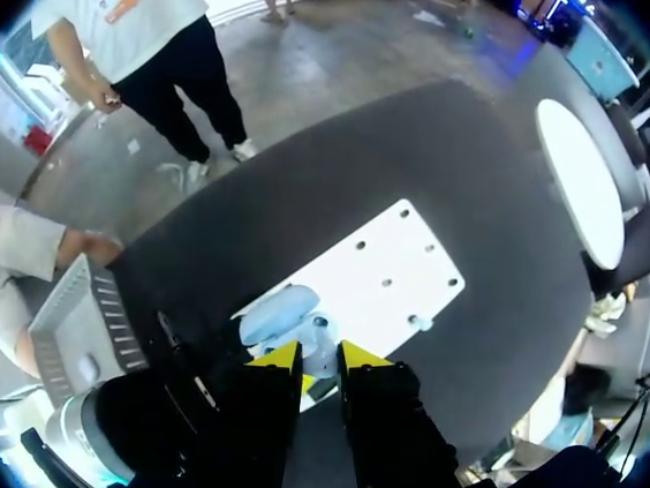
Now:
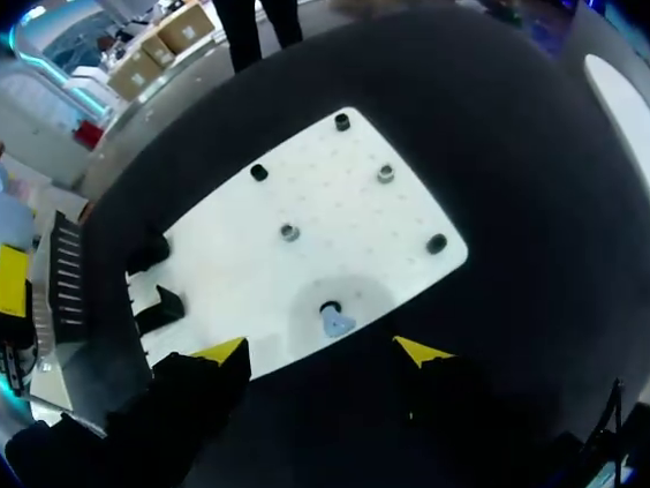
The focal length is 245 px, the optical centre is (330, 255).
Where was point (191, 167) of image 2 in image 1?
[287, 229]
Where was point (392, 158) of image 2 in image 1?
[431, 237]
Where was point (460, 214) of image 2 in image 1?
[461, 265]
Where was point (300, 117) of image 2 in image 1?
[372, 200]
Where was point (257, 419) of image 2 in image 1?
hidden
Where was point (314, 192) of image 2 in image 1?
[396, 258]
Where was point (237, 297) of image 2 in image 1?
[360, 322]
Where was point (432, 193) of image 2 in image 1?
[449, 255]
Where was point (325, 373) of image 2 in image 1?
[412, 350]
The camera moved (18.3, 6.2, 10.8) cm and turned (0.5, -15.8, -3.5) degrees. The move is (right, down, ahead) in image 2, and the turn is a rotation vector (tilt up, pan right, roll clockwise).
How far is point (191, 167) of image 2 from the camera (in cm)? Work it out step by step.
Same point in image 1: (287, 229)
Lens distortion: too large to triangulate
Estimated depth ~ 22.0 cm
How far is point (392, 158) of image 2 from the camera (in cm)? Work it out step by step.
Same point in image 1: (431, 237)
Lens distortion: too large to triangulate
Estimated depth ~ 16.9 cm
